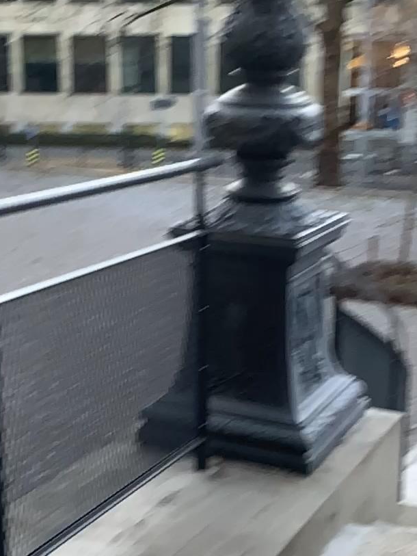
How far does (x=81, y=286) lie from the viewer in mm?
2775

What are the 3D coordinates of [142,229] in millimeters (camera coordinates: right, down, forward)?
(-185, -134, 3044)

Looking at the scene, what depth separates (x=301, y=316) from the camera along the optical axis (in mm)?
3693

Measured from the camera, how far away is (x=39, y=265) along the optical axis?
2.63 meters

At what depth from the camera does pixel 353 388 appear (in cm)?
403

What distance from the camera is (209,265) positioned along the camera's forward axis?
11.6ft

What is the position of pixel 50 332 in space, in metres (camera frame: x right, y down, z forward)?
(-0.39, 0.13, 2.65)

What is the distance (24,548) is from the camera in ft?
8.71

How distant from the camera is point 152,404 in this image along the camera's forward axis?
3.20 m

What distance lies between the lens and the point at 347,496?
371cm

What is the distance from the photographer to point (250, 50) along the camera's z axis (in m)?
3.43
